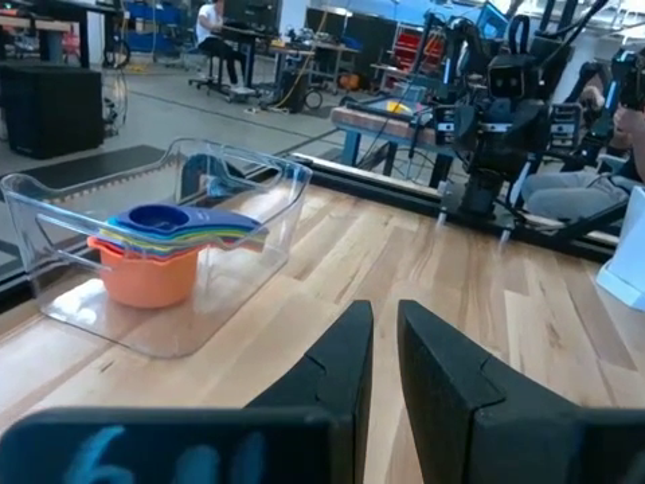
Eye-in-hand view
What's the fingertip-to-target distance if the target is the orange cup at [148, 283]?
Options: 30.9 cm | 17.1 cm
30.9 cm
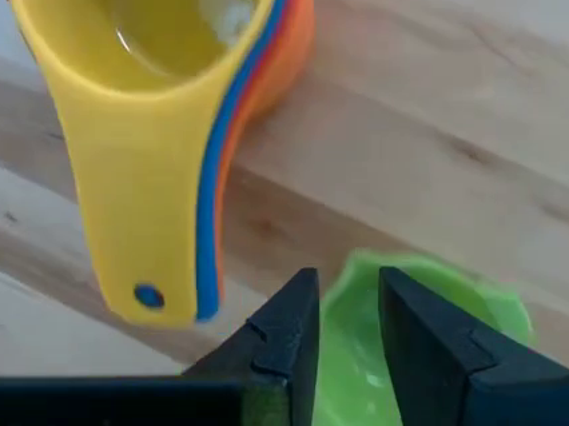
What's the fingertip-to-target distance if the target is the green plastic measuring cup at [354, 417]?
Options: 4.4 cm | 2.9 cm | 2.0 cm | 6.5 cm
6.5 cm
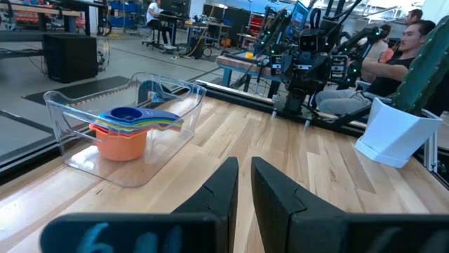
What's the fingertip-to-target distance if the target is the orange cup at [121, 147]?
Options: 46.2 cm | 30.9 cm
30.9 cm
